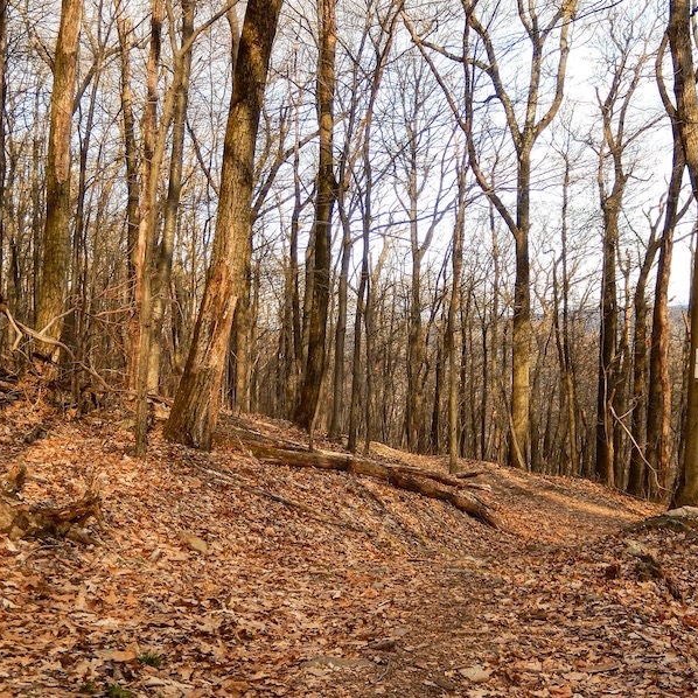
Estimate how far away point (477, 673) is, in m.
4.50
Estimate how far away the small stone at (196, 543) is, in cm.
702.0
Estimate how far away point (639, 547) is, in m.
6.98
